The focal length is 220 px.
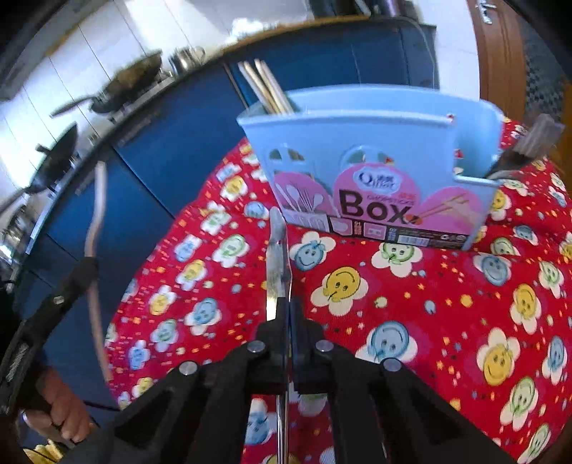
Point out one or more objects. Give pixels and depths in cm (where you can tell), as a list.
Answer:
- blue box (375,118): 9.2 cm
- knife (278,257)

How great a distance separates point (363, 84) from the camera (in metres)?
0.65

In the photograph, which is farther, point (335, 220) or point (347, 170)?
point (335, 220)

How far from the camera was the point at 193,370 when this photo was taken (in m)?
0.06

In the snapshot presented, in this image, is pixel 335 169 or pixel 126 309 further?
pixel 126 309

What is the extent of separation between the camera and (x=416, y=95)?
112mm

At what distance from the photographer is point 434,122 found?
7.7 centimetres

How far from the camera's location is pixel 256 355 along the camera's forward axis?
74 mm

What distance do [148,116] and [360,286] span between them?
615 millimetres

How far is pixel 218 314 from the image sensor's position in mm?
185

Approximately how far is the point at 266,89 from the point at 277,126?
0.07 meters

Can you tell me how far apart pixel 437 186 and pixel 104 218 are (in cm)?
75.4

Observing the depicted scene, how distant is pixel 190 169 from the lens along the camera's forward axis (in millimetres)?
574

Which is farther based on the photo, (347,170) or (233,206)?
(233,206)

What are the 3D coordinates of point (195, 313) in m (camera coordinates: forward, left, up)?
(0.194, 0.089, -0.064)

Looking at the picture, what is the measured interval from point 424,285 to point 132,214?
714 mm

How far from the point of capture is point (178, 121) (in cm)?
46.9

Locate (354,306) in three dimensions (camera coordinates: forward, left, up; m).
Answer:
(0.147, -0.049, -0.042)
